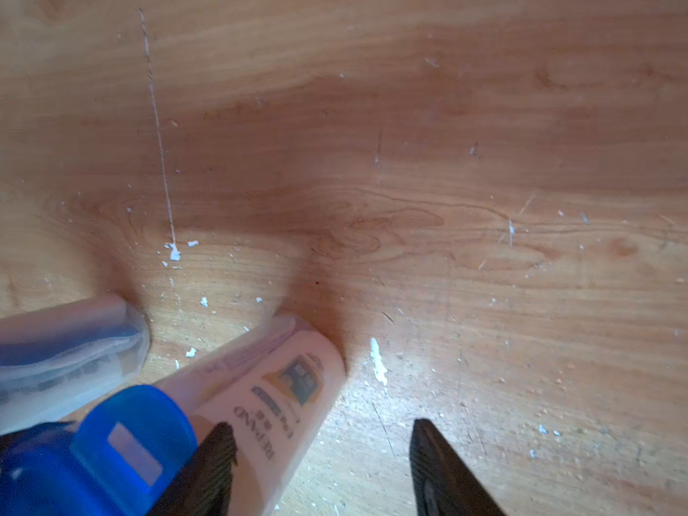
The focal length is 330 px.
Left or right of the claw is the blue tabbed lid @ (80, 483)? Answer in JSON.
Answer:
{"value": "left"}
